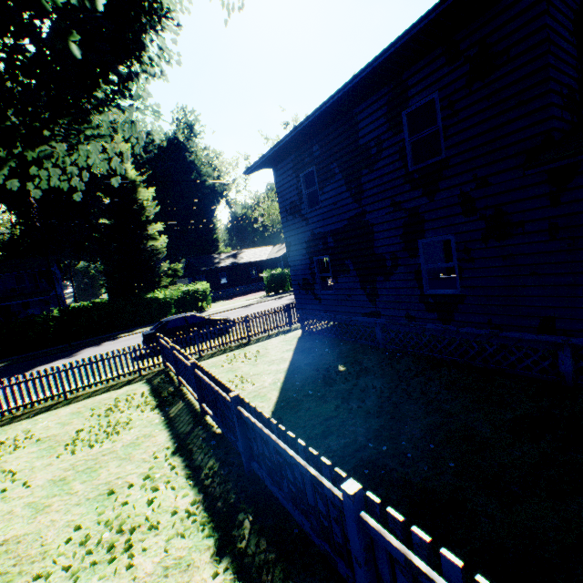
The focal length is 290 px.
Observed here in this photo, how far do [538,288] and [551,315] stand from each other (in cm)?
62

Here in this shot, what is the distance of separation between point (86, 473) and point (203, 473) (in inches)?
107

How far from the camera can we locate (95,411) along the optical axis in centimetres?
918

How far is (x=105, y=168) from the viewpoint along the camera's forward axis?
1220cm

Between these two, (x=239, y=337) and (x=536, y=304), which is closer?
(x=536, y=304)

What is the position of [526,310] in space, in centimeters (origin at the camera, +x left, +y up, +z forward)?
(-526, -42, 654)

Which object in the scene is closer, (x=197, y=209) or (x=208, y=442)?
(x=208, y=442)

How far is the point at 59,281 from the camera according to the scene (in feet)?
146

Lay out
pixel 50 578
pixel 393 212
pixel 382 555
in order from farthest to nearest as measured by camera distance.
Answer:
pixel 393 212 → pixel 50 578 → pixel 382 555

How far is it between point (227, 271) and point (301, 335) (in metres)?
31.5

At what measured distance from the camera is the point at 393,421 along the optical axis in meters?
6.02

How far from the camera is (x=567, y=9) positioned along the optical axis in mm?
6016

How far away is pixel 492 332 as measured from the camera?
23.4 ft

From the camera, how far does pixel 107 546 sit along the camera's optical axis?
162 inches

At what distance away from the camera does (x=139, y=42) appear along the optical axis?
33.4 feet

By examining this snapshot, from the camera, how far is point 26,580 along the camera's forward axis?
12.8 feet

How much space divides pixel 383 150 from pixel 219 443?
8964mm

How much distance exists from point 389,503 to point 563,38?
922 centimetres

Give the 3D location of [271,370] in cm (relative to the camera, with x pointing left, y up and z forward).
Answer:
(68, -272, 1008)

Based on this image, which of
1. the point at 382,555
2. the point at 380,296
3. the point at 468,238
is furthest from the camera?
the point at 380,296

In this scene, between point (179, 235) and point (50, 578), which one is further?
point (179, 235)

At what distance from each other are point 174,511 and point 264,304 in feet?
74.1

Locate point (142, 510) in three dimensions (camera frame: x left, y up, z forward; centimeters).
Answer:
(244, -360, 479)
